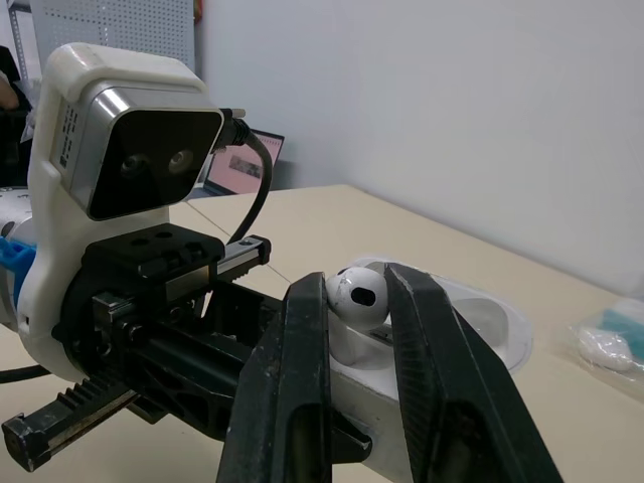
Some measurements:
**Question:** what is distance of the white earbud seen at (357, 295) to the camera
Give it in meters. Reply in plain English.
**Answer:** The white earbud seen at (357, 295) is at a depth of 0.093 metres.

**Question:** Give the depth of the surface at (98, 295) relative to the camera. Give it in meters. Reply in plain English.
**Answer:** Measured from the camera, the surface at (98, 295) is 0.121 metres away.

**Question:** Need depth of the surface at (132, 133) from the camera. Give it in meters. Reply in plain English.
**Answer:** Measured from the camera, the surface at (132, 133) is 0.105 metres away.

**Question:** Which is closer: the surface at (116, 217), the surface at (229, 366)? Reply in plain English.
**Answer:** For the surface at (116, 217) versus the surface at (229, 366), closer to the camera is the surface at (229, 366).

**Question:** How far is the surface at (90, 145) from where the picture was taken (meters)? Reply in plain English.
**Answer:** The distance between the lens and the surface at (90, 145) is 0.103 metres.

